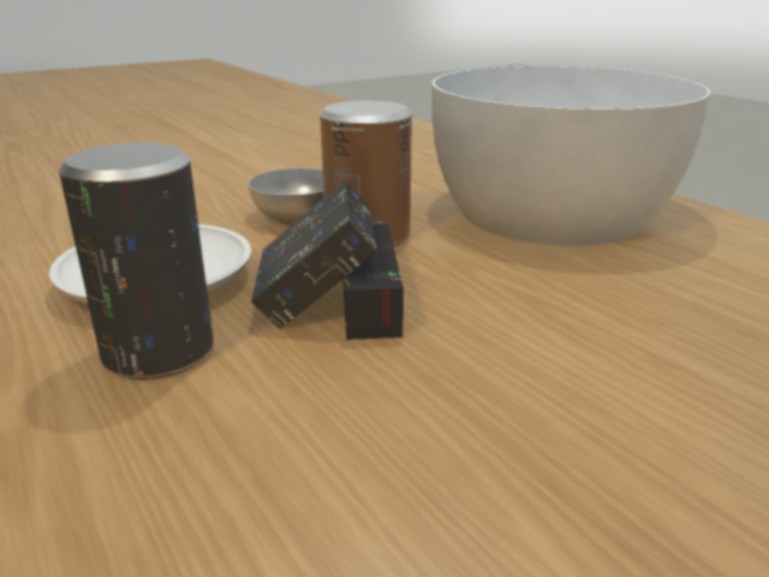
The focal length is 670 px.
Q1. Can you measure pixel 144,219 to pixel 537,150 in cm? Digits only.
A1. 29.6

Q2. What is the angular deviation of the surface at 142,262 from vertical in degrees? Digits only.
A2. 0

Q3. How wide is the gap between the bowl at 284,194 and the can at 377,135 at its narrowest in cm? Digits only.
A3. 0.5

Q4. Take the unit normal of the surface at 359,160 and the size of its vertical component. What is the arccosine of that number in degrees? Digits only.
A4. 90

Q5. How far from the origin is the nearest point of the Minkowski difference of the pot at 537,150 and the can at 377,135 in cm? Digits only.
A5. 3.0

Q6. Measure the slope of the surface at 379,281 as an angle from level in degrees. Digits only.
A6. 0

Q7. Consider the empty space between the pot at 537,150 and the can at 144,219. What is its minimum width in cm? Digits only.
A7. 24.1

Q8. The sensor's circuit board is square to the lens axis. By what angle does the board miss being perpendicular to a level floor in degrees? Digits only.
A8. 26

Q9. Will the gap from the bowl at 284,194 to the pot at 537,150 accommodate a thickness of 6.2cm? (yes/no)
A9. Yes.

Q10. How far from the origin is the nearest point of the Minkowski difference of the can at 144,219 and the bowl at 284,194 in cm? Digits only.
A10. 17.5

